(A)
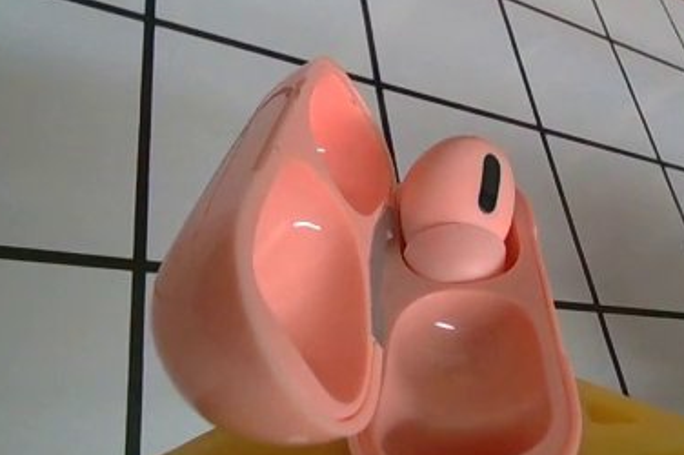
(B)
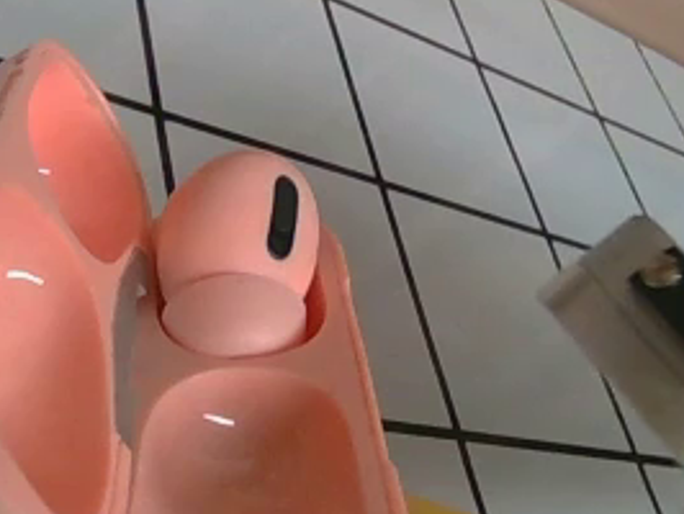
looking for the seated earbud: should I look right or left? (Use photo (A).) right
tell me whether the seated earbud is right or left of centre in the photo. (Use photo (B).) left
